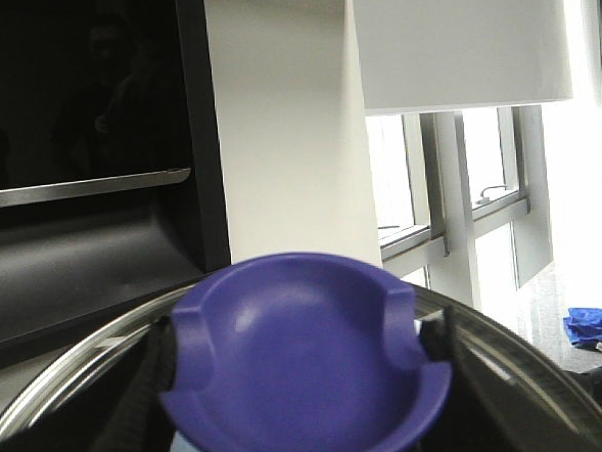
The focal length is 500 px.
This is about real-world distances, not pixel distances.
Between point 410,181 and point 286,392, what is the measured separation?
1.610m

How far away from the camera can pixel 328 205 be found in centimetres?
73.1

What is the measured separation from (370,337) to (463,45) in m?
1.358

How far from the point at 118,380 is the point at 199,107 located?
41.9 centimetres

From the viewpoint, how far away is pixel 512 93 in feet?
5.144

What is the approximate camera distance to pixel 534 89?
1.715 meters

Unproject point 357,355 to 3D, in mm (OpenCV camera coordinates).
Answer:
(11, 26, 102)

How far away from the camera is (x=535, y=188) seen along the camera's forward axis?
230.4 cm

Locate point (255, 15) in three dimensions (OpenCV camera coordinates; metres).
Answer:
(-0.057, -0.260, 0.614)

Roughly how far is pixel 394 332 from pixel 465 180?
1644mm

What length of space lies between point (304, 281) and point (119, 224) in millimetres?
395

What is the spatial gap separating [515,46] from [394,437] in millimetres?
1740

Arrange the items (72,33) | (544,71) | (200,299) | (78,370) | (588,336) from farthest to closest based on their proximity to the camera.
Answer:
(544,71)
(588,336)
(72,33)
(78,370)
(200,299)

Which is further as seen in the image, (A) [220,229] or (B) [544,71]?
(B) [544,71]

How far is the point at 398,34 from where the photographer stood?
106.5 centimetres

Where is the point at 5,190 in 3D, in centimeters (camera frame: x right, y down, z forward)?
(-21.7, -2.6, 37.3)

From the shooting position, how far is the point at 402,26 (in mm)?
1074

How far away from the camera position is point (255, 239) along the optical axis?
62.9cm

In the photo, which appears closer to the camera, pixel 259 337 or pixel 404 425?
pixel 404 425

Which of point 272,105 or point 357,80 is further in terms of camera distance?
point 357,80

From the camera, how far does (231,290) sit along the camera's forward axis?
0.359 feet

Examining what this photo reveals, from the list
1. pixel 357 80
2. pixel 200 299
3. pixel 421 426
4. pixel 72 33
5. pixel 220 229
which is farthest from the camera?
pixel 357 80

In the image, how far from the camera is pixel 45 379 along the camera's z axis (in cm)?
16.1
